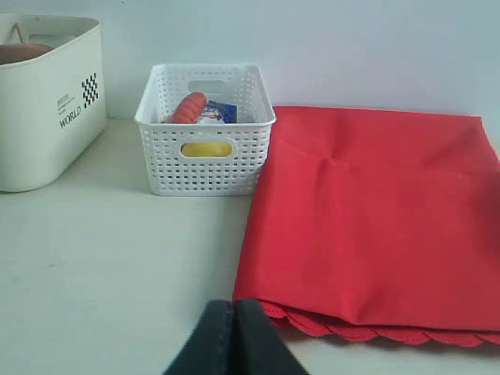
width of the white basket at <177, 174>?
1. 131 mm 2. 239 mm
1
